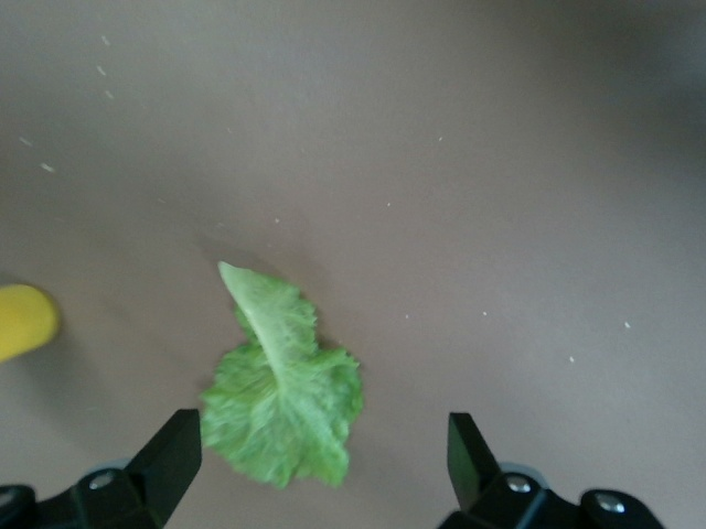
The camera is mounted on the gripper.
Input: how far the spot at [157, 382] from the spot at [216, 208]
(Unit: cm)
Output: Approx. 13.7 centimeters.
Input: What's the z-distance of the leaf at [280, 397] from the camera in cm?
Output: Approx. 29.1 centimeters.
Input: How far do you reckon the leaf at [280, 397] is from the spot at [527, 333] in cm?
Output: Approx. 18.0 centimeters.
